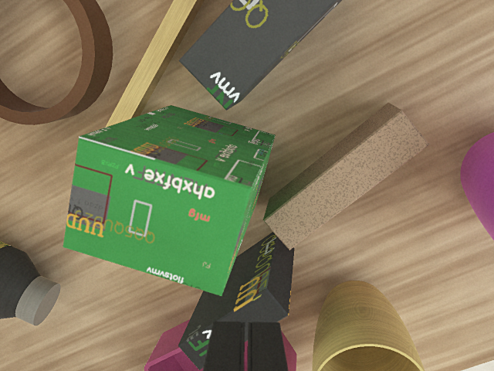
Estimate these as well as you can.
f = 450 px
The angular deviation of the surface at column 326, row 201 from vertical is 90 deg.
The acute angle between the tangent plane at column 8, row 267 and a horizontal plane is 72 deg.
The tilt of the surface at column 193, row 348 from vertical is 90 deg.
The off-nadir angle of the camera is 18 deg.
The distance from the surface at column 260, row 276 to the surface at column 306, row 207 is 44 mm.
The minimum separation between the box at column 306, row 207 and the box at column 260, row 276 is 9 mm.
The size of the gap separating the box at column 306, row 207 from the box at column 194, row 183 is 7 mm.
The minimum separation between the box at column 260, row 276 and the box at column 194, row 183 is 21 mm.
